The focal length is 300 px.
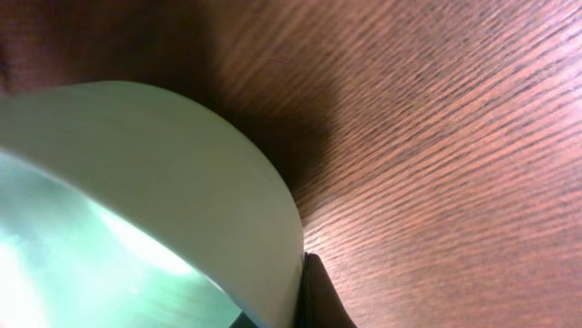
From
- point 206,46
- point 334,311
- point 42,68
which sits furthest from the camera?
point 42,68

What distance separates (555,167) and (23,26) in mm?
163

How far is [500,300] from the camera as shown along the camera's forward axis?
0.100m

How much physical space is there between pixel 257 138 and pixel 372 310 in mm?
92

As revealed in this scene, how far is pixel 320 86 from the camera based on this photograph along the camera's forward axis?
7.7cm

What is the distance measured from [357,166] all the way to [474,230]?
0.040 meters

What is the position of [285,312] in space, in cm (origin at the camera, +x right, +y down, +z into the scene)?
(-0.1, 3.3, 6.5)

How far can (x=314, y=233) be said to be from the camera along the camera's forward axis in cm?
11.1

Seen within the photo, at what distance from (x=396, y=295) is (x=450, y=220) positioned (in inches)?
1.79

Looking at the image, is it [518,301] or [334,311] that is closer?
[334,311]

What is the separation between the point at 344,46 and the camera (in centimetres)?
7.0

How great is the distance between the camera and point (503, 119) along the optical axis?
68 mm

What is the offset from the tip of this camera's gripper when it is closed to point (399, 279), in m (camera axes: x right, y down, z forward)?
(0.042, 0.009, 0.016)

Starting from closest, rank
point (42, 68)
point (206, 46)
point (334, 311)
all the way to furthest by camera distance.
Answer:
point (334, 311) < point (206, 46) < point (42, 68)

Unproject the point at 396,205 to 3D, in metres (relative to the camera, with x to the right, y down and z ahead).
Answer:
(0.034, 0.013, 0.091)

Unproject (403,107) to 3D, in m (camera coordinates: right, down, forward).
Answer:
(0.029, -0.014, 0.073)

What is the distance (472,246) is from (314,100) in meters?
0.067

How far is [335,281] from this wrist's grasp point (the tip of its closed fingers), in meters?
0.038

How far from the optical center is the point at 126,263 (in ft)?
0.426

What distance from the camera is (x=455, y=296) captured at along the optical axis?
0.348 feet

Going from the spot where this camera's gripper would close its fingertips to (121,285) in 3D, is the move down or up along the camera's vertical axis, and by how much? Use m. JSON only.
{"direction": "down", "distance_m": 0.019}

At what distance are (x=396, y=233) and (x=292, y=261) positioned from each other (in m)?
0.043

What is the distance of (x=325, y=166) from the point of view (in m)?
0.092

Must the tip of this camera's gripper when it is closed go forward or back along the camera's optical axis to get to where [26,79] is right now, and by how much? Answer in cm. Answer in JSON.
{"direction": "forward", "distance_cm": 1.9}

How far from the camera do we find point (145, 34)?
8.5 cm

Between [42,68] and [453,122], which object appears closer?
[453,122]

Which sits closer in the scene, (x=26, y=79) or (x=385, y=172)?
(x=385, y=172)
